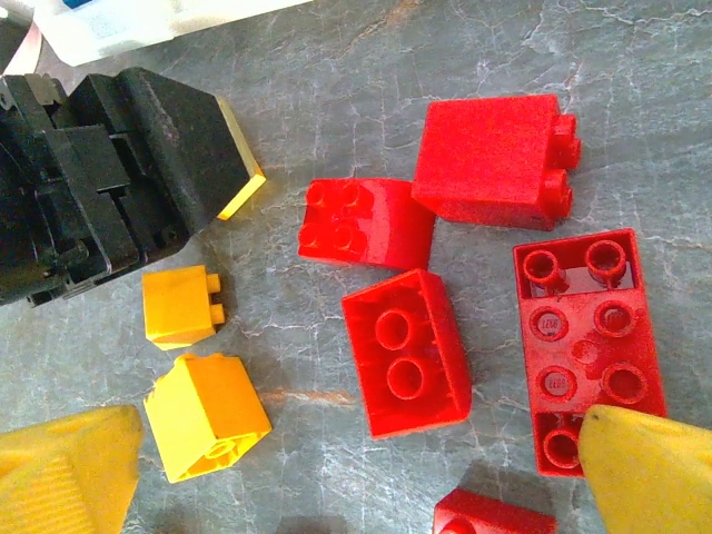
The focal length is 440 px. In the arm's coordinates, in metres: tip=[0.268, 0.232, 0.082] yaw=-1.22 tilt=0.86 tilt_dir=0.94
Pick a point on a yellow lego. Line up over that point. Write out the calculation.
Yellow lego: pixel (204, 408)
Where the gripper would land: (441, 409)
Offset right in the image ≈ -0.094 m
Offset up in the image ≈ -0.004 m
Image right, in the arm's axes = (cos(yaw), sin(yaw)) = (cos(-1.22), sin(-1.22)) = (0.344, -0.939)
Image up, in the arm's axes = (-sin(yaw), cos(yaw)) = (0.939, 0.344)
Move = offset right * image right + offset up * image up = -0.094 * (0.344, -0.939) + (-0.004) * (0.939, 0.344) = (-0.036, 0.087) m
Goal = tip + move = (0.268, 0.232) + (-0.036, 0.087) = (0.232, 0.319) m
Length of the move = sqrt((-0.036)^2 + 0.087^2) = 0.094 m
Lined up before moving (within 0.02 m)? 0.094 >= 0.02, so no
